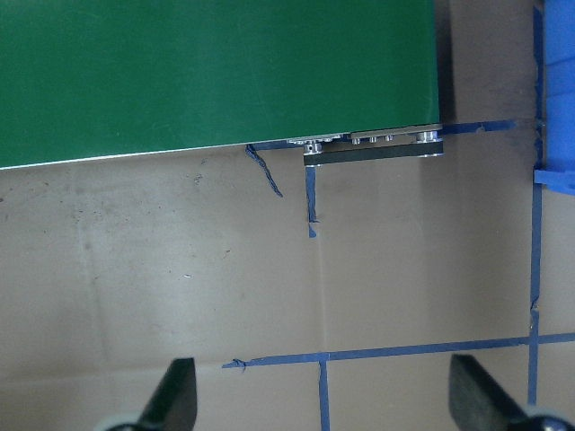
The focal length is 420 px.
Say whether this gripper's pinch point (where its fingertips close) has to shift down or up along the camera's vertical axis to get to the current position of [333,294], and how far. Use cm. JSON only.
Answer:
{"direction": "down", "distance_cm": 3.0}

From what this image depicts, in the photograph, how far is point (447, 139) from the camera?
433 mm

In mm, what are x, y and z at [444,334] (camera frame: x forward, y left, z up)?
(468, -173, -133)

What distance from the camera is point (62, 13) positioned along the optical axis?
0.348 m

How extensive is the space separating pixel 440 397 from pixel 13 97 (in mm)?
530

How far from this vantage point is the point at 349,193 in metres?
0.443

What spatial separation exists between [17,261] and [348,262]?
361mm

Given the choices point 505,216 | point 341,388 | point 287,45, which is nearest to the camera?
point 287,45

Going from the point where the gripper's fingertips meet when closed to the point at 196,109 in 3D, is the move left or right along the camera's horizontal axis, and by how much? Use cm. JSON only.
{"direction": "left", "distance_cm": 9.2}

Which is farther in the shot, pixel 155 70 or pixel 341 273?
pixel 341 273

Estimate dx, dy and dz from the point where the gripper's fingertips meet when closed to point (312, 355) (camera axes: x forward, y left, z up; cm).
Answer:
(31.1, -1.4, -10.0)

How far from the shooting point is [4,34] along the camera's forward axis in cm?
35.2

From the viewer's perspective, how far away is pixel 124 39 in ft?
1.153

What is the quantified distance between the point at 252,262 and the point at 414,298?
18.4 centimetres

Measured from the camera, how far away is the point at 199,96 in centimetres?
35.8

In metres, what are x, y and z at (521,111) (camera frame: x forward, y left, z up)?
(0.429, -0.239, 0.107)

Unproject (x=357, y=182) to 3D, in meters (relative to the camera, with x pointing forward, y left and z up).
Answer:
(0.441, -0.071, 0.035)

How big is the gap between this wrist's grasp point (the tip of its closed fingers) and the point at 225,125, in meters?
0.251

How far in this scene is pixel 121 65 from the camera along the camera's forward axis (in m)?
0.355

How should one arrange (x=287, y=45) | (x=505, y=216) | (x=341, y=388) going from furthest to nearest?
(x=341, y=388)
(x=505, y=216)
(x=287, y=45)

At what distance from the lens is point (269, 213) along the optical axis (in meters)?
0.446

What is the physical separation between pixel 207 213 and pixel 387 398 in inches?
11.57

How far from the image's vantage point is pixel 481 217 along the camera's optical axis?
1.467ft

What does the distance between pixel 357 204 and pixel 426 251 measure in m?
0.092

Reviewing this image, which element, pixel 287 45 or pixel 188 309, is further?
pixel 188 309

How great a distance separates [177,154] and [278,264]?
0.158 metres

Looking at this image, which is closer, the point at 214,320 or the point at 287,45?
the point at 287,45
